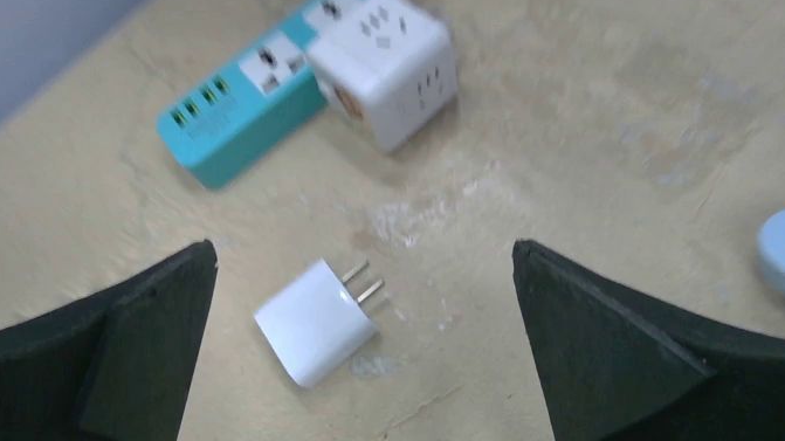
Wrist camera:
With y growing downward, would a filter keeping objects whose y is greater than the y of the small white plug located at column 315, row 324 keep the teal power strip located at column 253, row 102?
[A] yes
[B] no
[B] no
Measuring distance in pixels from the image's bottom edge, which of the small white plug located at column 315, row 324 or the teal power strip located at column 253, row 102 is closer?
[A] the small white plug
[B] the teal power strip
[A] the small white plug
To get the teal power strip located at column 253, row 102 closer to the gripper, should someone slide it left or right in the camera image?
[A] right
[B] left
[A] right
